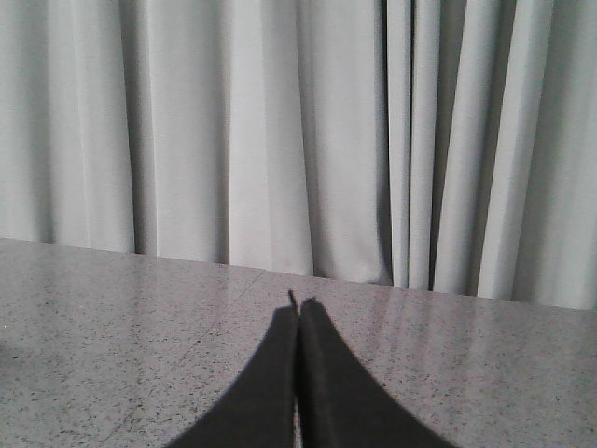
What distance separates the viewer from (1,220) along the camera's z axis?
0.761 metres

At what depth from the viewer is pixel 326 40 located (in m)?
0.636

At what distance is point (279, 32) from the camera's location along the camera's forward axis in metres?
0.615

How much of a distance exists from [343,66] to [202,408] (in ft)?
1.546

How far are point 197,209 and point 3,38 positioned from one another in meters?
0.393

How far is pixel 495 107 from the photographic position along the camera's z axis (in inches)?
23.49

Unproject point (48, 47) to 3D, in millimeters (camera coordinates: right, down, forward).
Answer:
(-403, -265, 731)

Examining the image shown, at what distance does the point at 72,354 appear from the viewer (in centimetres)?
41.2

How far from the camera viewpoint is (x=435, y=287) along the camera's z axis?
646mm

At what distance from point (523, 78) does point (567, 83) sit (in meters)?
0.063

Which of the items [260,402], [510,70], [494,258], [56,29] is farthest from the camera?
[56,29]

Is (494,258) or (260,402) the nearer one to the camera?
(260,402)

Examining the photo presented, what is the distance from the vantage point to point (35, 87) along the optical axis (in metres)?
0.730

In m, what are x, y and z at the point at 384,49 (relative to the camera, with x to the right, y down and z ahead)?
(0.110, -0.218, 0.610)

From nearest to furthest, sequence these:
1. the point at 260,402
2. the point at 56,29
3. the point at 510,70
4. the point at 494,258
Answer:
the point at 260,402 < the point at 510,70 < the point at 494,258 < the point at 56,29

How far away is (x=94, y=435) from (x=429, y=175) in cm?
48.2

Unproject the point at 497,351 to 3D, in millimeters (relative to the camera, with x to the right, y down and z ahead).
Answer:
(196, 138, 462)

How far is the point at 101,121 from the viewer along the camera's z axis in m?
0.681

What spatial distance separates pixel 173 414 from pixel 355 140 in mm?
437

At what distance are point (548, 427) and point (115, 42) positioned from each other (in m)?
0.699

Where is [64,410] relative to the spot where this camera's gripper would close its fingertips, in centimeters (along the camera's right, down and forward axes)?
(-17.3, 11.1, 21.8)

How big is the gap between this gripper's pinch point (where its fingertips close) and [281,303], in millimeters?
443

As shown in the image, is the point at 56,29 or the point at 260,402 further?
the point at 56,29

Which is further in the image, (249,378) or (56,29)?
(56,29)

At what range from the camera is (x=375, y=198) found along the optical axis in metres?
0.660

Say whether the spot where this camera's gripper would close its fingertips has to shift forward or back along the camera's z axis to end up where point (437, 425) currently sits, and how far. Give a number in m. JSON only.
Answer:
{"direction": "forward", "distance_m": 0.227}

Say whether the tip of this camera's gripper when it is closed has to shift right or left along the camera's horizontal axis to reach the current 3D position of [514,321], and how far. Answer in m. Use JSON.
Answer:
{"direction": "right", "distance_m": 0.247}
